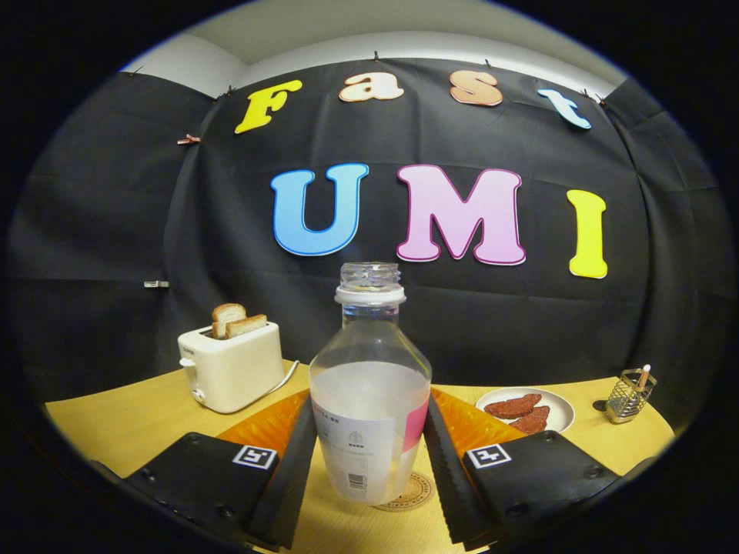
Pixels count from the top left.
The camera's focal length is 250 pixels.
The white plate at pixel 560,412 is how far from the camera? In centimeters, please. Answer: 30.6cm
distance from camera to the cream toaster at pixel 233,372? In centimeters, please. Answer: 37.7cm
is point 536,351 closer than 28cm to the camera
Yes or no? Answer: no
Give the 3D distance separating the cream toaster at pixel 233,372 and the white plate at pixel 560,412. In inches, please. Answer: 24.6in
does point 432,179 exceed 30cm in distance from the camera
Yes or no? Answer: yes
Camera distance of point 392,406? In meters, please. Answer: 0.094m
